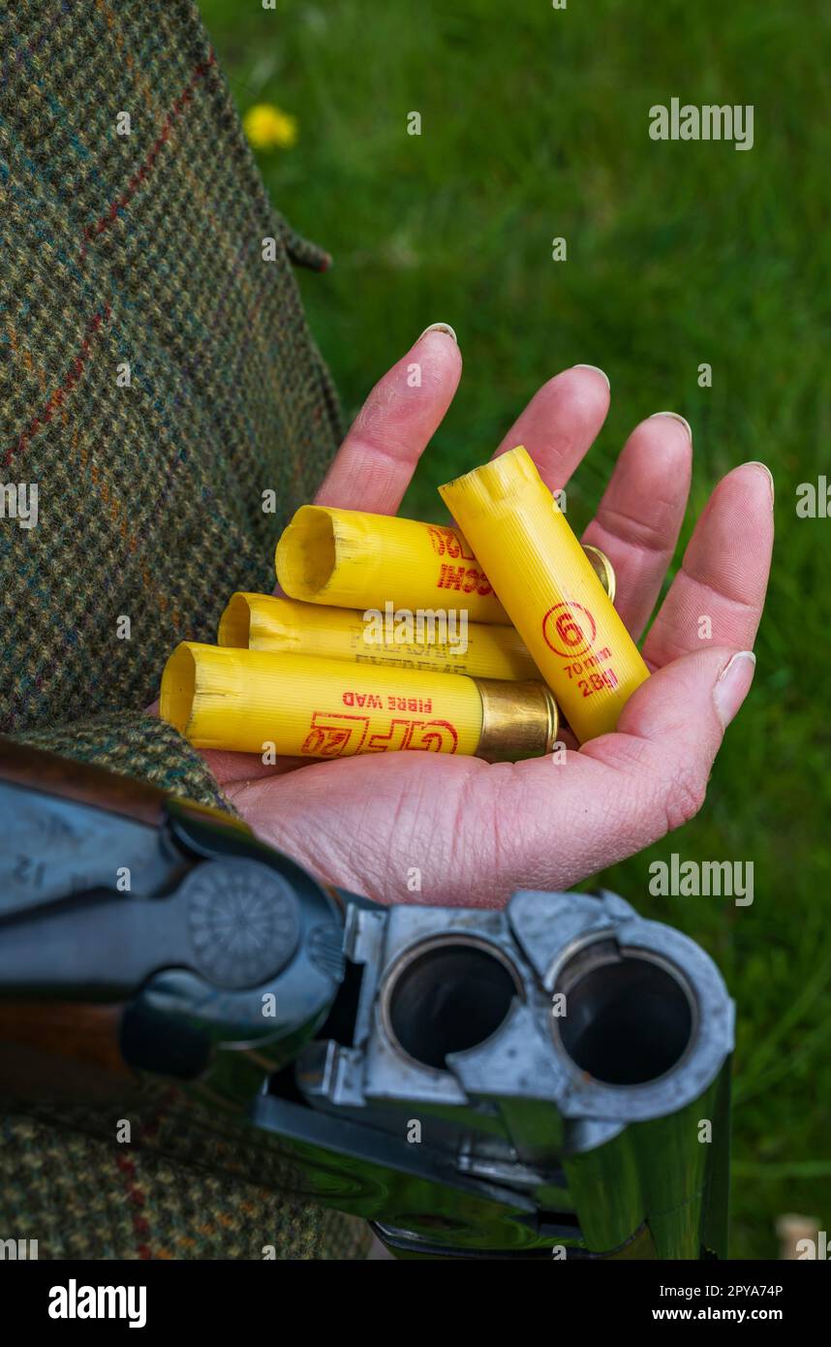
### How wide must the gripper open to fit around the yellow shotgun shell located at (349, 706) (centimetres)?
1.5 centimetres

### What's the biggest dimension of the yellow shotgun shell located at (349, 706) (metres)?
0.068 metres

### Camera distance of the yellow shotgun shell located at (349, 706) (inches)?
12.1 inches

